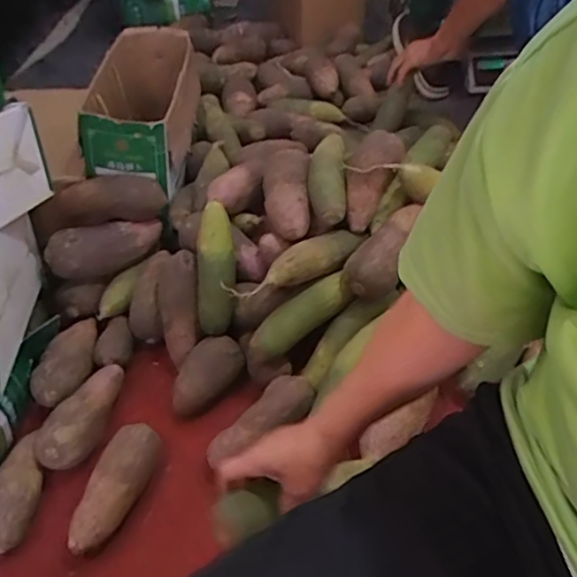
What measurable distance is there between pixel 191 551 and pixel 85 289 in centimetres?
44.4

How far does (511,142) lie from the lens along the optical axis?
10.14 inches

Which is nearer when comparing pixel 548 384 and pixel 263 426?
pixel 548 384

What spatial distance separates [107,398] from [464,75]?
1.217 metres

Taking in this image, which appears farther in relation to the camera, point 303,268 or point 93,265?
point 93,265

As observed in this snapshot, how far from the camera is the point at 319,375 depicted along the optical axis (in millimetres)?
818

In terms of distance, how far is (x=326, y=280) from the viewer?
0.846 metres

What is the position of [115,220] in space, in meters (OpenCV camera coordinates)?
(-0.282, -0.110, 0.947)

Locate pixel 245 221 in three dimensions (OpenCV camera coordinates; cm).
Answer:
(-7.1, -11.0, 95.9)

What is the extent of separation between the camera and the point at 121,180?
95.8 cm

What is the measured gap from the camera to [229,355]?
0.835 metres

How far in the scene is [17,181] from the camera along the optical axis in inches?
32.04

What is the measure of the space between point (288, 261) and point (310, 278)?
52 mm

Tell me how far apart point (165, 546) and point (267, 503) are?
244 mm

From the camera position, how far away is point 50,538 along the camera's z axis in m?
0.704

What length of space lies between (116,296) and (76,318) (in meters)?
0.078

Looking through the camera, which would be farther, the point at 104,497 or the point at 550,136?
the point at 104,497

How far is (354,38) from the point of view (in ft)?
5.808

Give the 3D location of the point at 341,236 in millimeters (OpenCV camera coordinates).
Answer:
(77, -76, 853)

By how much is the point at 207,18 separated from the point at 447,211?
178.3cm

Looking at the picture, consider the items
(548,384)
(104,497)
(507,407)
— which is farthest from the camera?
(104,497)

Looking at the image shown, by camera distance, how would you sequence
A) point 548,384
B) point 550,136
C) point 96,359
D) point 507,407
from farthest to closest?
point 96,359 > point 507,407 > point 548,384 > point 550,136

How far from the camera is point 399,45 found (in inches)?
62.78
